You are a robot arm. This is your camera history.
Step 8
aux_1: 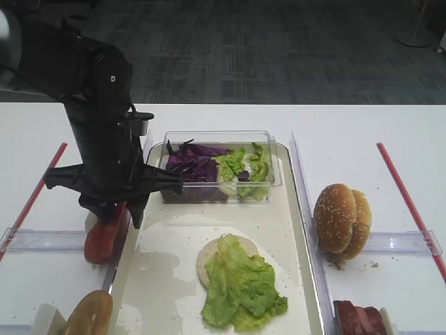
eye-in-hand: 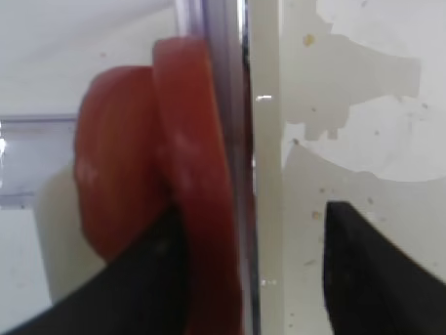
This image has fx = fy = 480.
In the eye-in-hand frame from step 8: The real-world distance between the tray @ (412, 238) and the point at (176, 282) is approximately 4.2 in.
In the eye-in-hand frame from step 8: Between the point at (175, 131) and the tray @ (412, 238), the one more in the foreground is the point at (175, 131).
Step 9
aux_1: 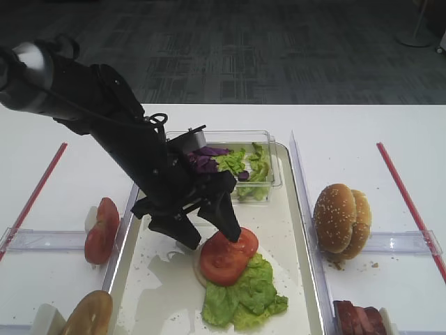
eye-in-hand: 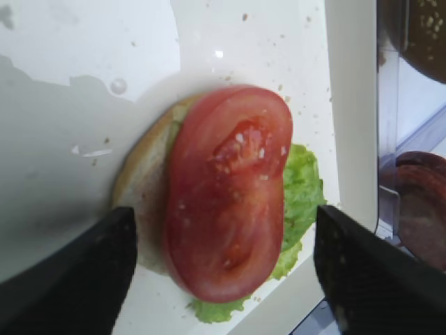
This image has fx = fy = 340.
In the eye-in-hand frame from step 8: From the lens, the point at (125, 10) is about 6.0 in away.
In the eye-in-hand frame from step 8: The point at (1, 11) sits 6.2 in from the camera.
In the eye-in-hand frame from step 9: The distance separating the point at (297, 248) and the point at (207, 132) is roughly 4.8 in.
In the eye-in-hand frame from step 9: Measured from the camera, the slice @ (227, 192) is 5.5 in away.
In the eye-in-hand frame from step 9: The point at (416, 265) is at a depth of 3.1 in.
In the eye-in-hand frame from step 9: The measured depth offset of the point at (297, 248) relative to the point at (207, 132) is 3.4 in.
